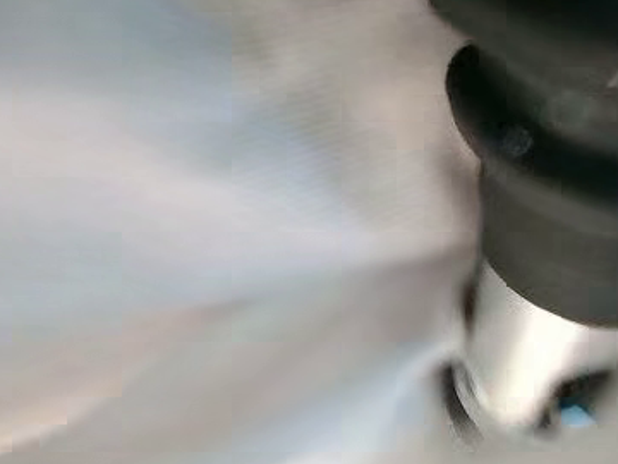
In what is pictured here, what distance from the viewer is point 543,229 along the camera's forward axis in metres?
0.11

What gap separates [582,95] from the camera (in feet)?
0.26

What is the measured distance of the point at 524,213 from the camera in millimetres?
106

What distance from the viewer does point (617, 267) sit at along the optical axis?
0.345 feet

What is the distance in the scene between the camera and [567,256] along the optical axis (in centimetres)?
10.8

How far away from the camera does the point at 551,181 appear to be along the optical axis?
3.52 inches
